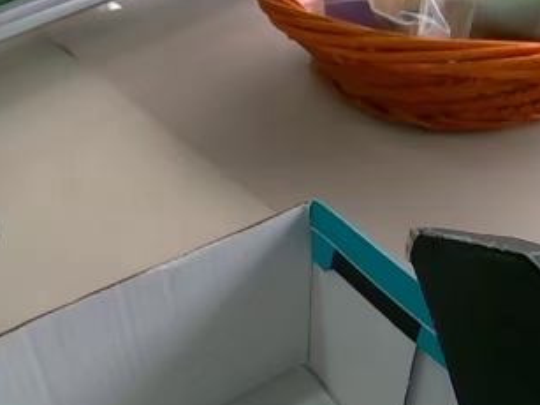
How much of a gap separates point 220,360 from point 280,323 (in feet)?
0.09

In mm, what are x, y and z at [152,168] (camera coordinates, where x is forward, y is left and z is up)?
(414, 71, 21)

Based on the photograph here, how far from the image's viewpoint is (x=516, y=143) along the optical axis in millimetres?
430

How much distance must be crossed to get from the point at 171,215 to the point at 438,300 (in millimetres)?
284

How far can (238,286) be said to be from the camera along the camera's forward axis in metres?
0.25

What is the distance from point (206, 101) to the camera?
48.9 cm

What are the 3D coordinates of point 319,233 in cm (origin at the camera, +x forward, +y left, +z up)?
(25.2, -1.6, -1.1)

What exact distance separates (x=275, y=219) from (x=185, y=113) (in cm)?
24.7

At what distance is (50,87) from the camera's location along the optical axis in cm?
50.6

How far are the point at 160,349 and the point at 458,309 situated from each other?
159 mm

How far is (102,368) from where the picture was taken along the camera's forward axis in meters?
0.22

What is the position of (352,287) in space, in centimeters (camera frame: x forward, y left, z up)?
(24.3, -2.7, -2.9)

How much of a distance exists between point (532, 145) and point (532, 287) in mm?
374

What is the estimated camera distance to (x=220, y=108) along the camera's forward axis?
47.8 centimetres

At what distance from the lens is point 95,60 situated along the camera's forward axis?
547 mm

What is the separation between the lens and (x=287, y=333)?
27.4cm

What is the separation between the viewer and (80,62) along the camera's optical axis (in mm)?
544
